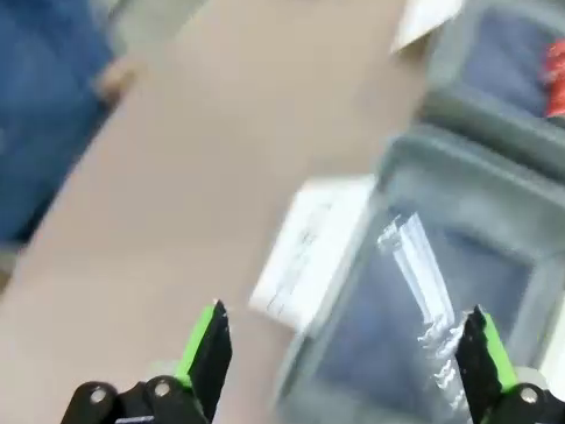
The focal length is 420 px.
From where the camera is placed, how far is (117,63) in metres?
0.594

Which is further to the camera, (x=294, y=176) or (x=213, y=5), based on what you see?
(x=213, y=5)

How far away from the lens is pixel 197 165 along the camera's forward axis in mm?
476

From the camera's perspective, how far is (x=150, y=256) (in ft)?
1.461

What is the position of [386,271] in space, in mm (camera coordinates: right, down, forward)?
(102, 59, 406)

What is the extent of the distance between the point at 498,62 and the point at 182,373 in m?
0.530

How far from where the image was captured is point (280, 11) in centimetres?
54.6

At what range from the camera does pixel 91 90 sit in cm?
57.2

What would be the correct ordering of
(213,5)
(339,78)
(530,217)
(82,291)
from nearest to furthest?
1. (530,217)
2. (82,291)
3. (339,78)
4. (213,5)

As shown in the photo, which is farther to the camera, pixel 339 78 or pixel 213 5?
pixel 213 5

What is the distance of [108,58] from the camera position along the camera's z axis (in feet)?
1.913

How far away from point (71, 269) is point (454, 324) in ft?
1.392

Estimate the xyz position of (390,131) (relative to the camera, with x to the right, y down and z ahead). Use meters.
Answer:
(0.122, -0.092, 0.463)

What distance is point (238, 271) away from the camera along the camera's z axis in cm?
42.9

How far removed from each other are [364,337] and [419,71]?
0.325 m

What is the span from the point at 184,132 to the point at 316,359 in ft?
0.982

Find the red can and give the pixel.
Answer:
(564,76)

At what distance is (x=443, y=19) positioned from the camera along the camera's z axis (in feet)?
1.385
